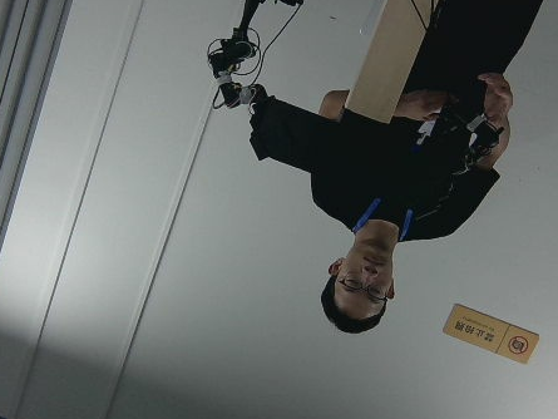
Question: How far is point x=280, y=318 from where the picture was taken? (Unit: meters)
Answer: 2.679

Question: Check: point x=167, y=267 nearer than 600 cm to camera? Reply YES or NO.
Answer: YES

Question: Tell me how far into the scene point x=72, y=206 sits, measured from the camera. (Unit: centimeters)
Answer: 265.5

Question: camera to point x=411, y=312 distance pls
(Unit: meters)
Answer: 2.610

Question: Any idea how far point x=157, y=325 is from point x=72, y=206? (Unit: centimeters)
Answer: 67.2

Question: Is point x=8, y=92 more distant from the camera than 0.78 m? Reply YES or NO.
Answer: NO

